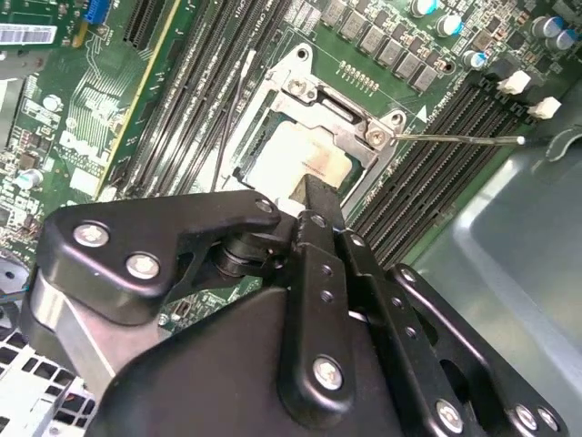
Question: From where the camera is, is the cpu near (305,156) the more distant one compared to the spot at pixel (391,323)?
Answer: Yes.

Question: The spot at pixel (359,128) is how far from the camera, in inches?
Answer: 7.2 inches.

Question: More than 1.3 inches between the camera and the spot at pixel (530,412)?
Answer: Yes.

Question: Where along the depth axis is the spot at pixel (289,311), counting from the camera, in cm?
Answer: 7.9 centimeters.

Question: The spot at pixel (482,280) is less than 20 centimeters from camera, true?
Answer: Yes.

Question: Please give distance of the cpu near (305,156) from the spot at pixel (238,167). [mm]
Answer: 35 millimeters.

